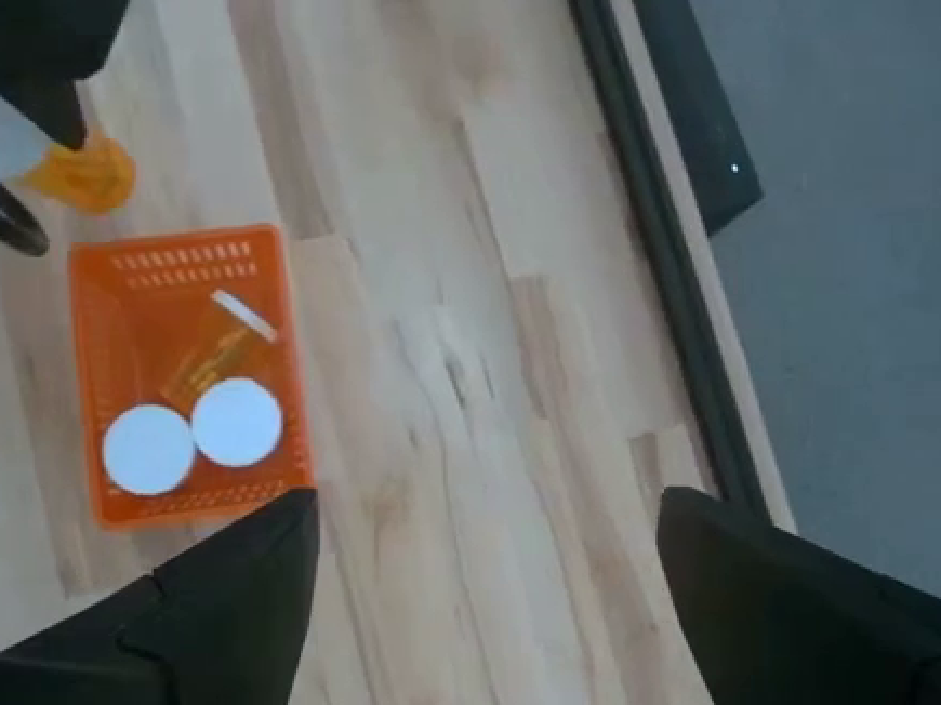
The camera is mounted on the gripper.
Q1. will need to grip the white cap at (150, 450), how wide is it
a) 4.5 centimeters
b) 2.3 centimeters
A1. a)

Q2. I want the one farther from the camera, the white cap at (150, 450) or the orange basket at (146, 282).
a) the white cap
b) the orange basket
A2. b)

